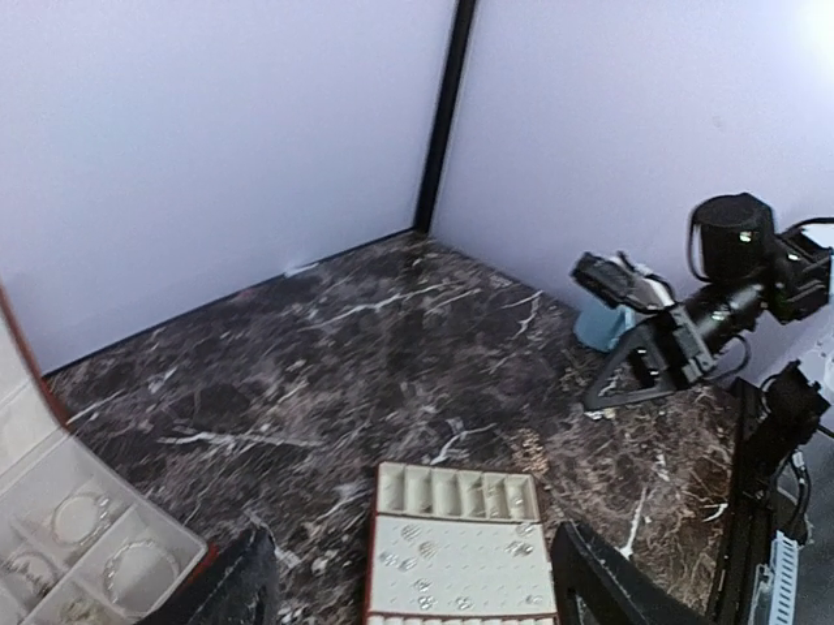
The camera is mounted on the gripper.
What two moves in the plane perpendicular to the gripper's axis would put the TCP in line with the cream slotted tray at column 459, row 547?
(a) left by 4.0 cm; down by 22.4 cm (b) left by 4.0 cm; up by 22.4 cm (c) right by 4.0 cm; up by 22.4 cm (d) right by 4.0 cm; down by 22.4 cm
(d)
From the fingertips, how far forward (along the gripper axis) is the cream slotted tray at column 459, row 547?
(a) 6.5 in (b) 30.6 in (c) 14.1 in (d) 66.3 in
(a)
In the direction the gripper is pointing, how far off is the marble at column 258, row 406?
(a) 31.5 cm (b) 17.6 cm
(a)
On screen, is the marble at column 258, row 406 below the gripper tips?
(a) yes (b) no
(b)
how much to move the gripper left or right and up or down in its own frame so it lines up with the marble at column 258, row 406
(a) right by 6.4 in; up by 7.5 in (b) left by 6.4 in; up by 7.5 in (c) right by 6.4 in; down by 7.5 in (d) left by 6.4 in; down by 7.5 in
(d)
